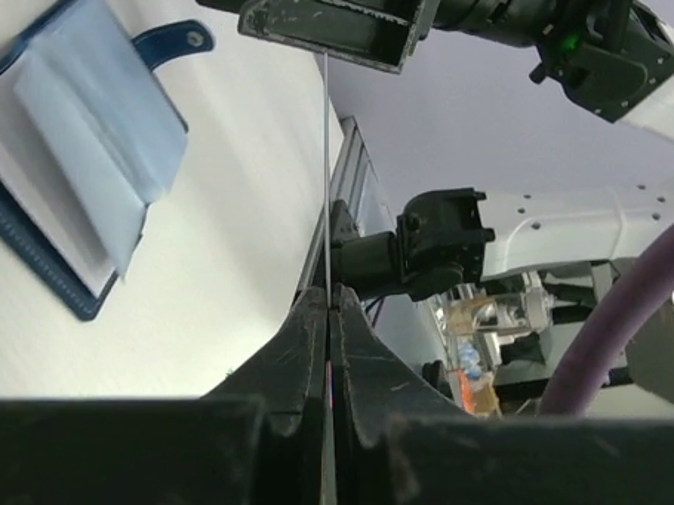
Quick one: the surface at <54, 39> or the surface at <175, 382>, which is farther out from the camera?

The farther one is the surface at <175, 382>.

Identify the one closer to the camera: the surface at <187, 267> or the surface at <316, 280>.

The surface at <187, 267> is nearer the lens.

Verify: the surface at <511, 22> has smaller depth from the camera than the surface at <95, 409>. Reply YES or NO.

NO

How far back from the lens is the surface at <8, 219>?

It's about 0.225 m away.

what is distance between the surface at <187, 267> and the surface at <8, 219>

Close to 0.127 m.

How far from the surface at <95, 409> is the surface at <54, 39>?

That's roughly 0.283 m.

